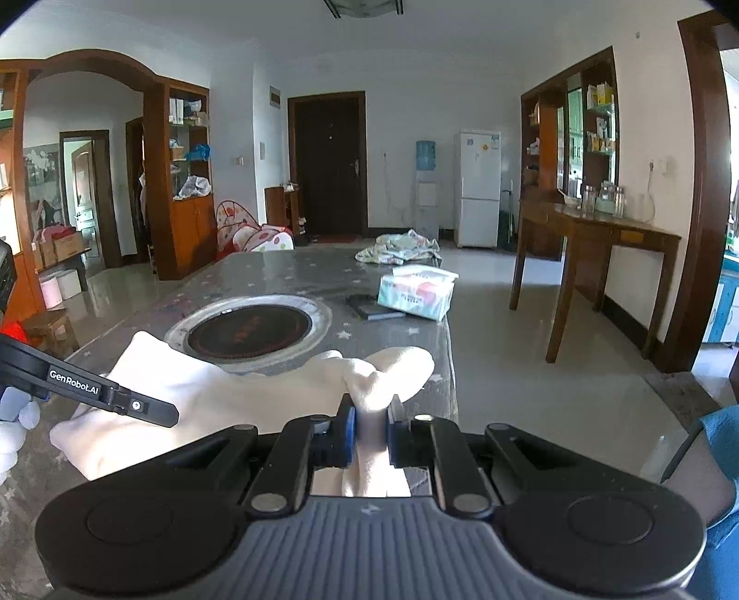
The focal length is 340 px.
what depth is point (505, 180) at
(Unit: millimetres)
About 3809 mm.
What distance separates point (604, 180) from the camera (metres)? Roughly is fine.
About 2.22 m.
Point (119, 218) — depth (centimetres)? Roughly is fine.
About 370 cm.
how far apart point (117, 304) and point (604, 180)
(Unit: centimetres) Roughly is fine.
About 452 cm.
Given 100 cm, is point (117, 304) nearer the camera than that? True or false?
False.
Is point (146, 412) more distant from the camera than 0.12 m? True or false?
True.
